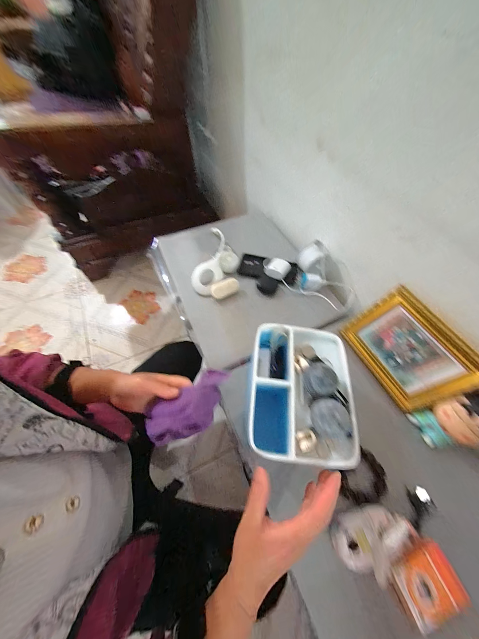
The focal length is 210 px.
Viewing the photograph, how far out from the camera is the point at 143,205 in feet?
3.057

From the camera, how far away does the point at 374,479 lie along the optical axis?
355mm

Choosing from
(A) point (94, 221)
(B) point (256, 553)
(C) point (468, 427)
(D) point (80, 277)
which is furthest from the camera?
(D) point (80, 277)

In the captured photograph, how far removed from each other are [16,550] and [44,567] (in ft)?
0.089

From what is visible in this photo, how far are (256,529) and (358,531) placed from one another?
18.7 cm

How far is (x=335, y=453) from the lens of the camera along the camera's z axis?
0.288 m

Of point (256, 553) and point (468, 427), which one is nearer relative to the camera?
point (256, 553)

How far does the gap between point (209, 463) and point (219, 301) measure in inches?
23.18

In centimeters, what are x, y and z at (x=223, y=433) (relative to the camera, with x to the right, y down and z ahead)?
(-5.9, 42.2, 76.6)

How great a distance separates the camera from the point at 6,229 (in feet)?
4.188

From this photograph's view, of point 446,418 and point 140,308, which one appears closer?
point 446,418

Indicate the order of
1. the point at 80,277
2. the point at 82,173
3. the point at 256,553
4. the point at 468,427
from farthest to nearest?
the point at 80,277, the point at 82,173, the point at 468,427, the point at 256,553

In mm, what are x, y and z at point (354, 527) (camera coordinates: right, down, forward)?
(173, 314, 311)

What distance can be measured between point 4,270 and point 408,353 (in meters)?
1.739

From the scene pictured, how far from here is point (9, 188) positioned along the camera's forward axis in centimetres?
109.8

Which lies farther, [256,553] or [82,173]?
[82,173]

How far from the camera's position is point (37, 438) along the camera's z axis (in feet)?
0.628

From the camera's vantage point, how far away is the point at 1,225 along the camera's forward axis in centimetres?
127.7

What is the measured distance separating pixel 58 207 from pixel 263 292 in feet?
3.028

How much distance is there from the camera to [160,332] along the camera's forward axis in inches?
38.26

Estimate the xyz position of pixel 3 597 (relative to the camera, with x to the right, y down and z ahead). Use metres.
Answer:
(-0.170, 0.200, 0.148)

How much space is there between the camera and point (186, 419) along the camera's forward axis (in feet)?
0.968

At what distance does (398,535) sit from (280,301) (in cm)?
45.5
